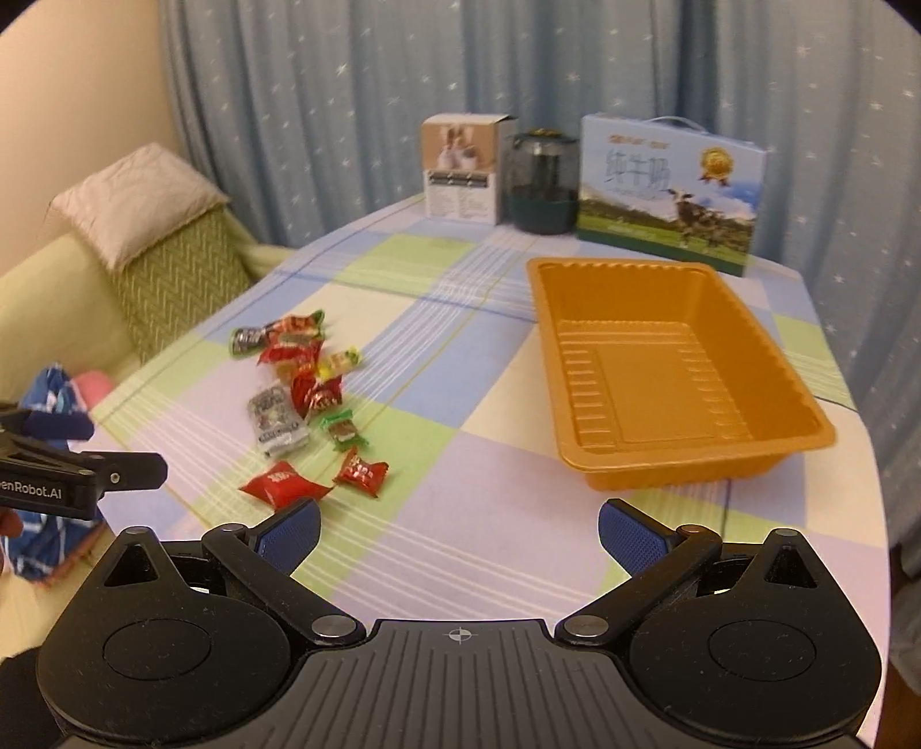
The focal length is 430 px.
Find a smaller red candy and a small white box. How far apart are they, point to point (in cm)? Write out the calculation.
Smaller red candy: pixel (360, 474), depth ~ 29.8 cm
Small white box: pixel (465, 149), depth ~ 62.1 cm
Gap across the image ~ 46.7 cm
Depth gap = 62.1 - 29.8 = 32.3 cm
Straight-line distance = sqrt(gap across the image**2 + depth gap**2) = sqrt(46.7**2 + 32.3**2) = 56.8 cm
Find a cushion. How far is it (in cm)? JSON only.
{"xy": [190, 274], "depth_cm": 100.7}
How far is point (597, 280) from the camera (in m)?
0.43
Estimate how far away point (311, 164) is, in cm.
108.5
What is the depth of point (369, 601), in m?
0.24
